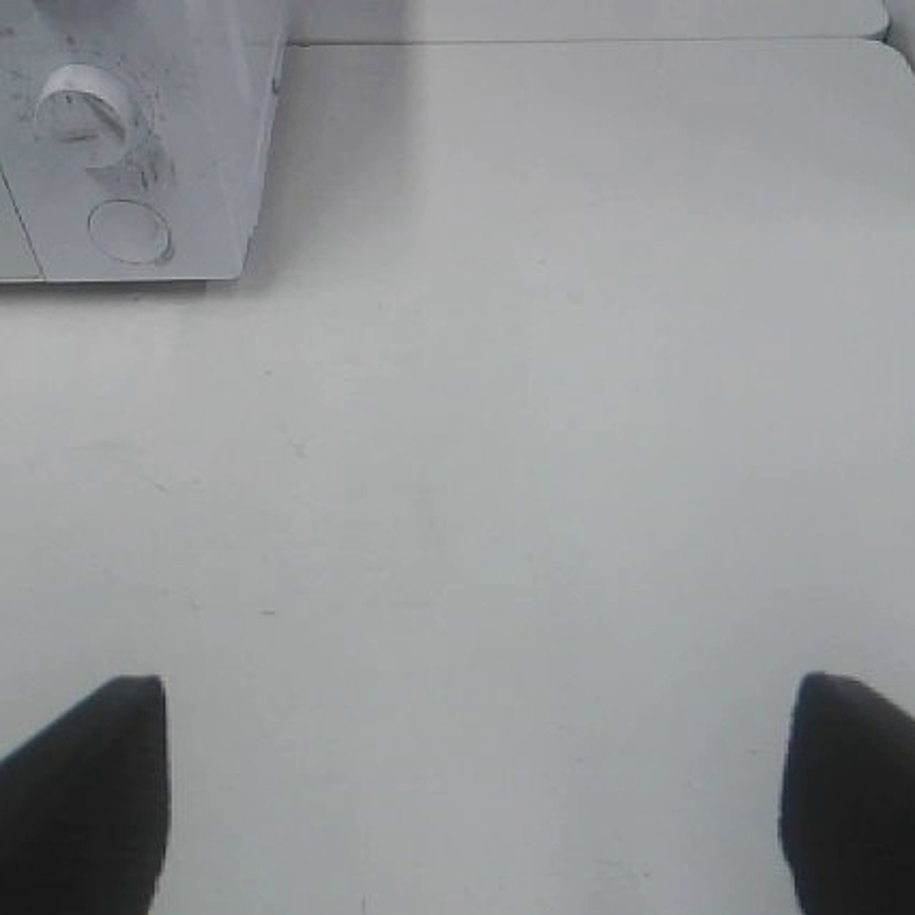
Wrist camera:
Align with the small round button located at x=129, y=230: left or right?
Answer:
left
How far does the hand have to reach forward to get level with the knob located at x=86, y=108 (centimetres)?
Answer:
34.7
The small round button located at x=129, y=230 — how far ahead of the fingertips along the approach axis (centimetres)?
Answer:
39.8
